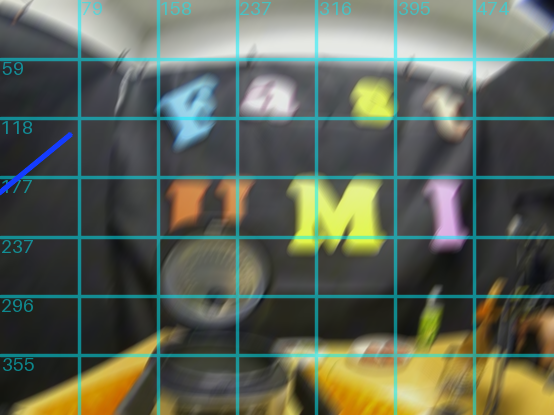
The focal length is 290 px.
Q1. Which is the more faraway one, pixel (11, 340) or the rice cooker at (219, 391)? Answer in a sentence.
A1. I'd go with pixel (11, 340).

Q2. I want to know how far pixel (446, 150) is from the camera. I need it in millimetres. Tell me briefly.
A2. Around 1033 mm.

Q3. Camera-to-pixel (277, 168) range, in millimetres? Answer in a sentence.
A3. That's 1049 mm.

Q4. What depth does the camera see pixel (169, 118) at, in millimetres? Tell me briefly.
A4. Estimated at 1073 mm.

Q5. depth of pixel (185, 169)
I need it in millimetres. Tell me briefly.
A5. Around 1026 mm.

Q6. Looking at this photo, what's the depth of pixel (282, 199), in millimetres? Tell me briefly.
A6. 1022 mm, roughly.

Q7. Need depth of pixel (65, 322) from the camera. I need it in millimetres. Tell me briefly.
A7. 658 mm or so.

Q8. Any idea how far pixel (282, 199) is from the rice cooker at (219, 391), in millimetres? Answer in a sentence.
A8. It's about 811 mm.

